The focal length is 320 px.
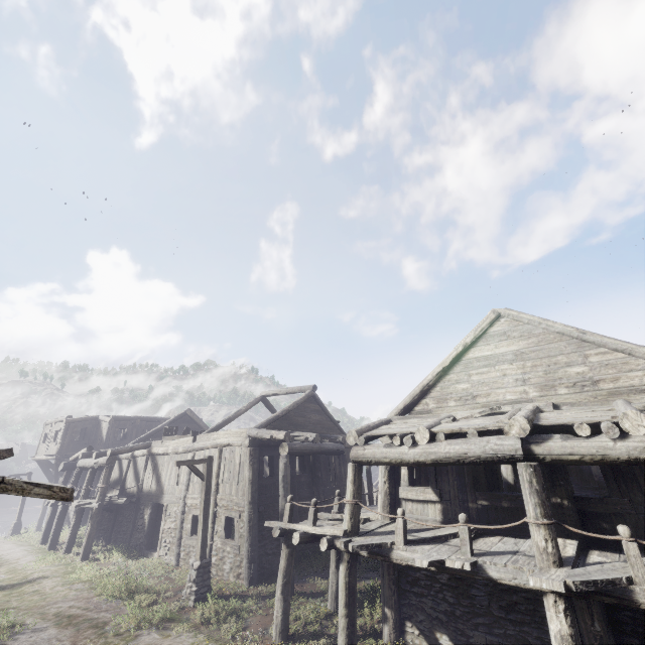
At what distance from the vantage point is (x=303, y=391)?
2009cm

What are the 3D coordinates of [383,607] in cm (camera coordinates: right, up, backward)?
(175, -816, -924)

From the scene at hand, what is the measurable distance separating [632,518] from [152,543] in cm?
2060

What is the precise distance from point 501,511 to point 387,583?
13.0ft

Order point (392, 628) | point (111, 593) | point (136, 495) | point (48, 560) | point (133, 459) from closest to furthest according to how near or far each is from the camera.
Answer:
point (392, 628), point (111, 593), point (48, 560), point (136, 495), point (133, 459)

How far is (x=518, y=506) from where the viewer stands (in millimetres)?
8102

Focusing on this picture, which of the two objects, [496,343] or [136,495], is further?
[136,495]

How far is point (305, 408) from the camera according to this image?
19.1m

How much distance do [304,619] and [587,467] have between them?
687 inches

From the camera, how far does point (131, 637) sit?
30.0 feet

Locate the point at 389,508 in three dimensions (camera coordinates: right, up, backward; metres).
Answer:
(2.10, -5.83, -10.11)

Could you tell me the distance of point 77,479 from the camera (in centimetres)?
2061

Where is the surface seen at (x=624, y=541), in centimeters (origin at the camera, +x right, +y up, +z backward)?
(513, -373, -548)

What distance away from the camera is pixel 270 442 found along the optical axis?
16.1m

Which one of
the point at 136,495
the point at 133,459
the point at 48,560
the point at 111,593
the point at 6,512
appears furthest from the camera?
the point at 6,512

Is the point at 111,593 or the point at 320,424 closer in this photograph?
the point at 111,593

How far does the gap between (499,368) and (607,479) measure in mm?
3462

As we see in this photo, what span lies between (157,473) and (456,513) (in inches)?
672

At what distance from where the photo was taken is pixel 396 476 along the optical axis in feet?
34.9

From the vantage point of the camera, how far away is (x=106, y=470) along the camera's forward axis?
59.8 ft

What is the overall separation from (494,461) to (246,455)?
11308 mm

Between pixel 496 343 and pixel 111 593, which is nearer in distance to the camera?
pixel 496 343

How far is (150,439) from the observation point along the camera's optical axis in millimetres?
23234
